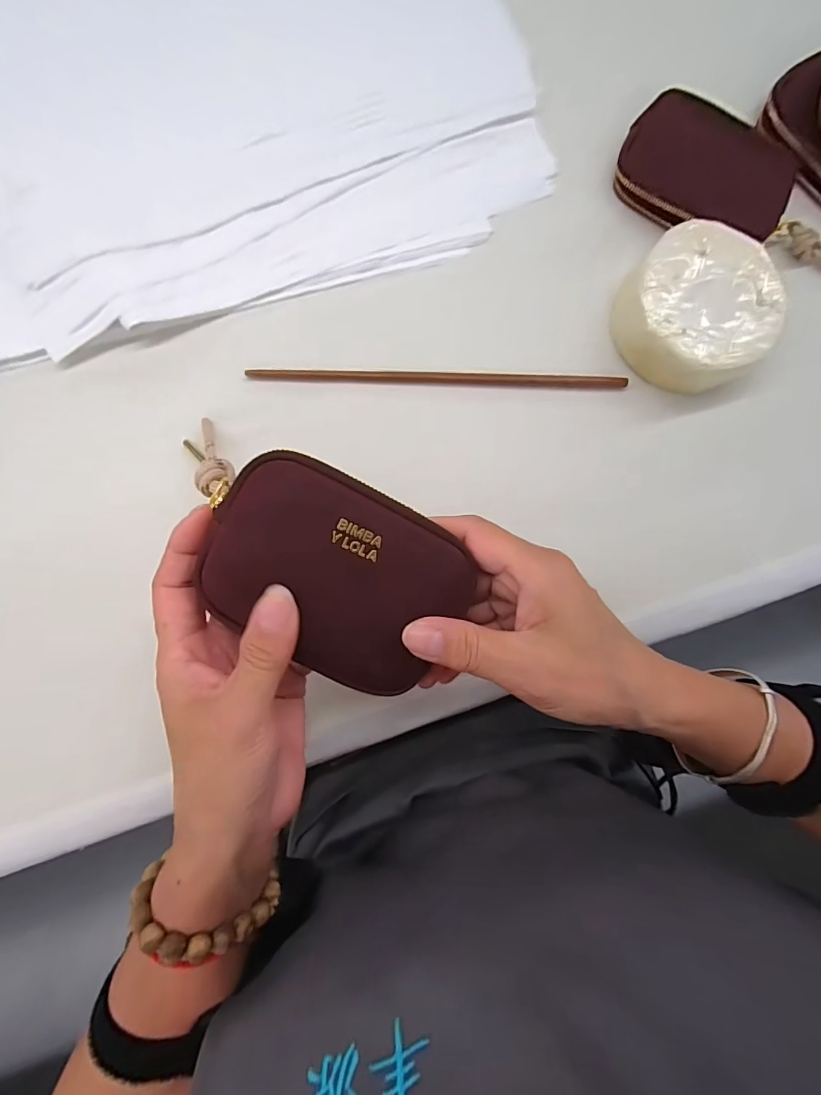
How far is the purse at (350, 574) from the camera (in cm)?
20.6
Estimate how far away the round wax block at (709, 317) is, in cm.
29.9
